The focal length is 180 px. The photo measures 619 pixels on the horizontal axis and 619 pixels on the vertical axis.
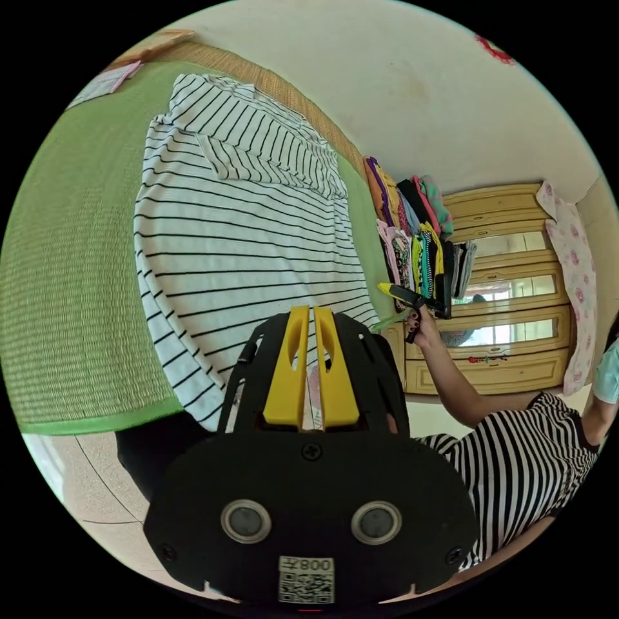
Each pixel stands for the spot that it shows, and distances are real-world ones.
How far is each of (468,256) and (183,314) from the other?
2.024 meters

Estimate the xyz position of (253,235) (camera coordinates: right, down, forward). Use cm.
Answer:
(-12.5, -17.2, 36.3)

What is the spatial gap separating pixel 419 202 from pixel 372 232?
938 millimetres

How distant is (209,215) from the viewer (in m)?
0.283

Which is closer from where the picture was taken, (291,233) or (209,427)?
(209,427)

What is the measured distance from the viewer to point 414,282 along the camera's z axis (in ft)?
3.524

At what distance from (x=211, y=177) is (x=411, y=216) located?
1.756 m

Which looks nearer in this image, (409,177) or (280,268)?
(280,268)

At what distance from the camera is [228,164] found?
29.0cm

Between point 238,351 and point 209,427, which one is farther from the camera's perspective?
point 238,351

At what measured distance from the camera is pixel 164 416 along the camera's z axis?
7.61 inches

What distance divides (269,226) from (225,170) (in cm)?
16.8

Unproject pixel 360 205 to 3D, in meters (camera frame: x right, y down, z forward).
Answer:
(0.284, -0.623, 0.906)

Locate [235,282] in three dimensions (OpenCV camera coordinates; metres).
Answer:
(-0.140, -0.060, 0.319)

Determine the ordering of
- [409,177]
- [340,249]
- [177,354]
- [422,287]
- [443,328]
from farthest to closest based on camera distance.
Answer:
[443,328], [409,177], [422,287], [340,249], [177,354]

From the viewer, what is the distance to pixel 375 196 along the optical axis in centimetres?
109.4

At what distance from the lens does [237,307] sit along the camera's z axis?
316 millimetres

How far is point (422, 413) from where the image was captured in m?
1.920

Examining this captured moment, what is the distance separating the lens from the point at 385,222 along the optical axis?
3.826ft

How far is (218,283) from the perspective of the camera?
0.292m

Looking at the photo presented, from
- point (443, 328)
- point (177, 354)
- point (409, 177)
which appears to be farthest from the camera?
point (443, 328)

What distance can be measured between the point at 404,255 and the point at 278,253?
1.002 meters

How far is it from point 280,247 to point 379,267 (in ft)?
2.537
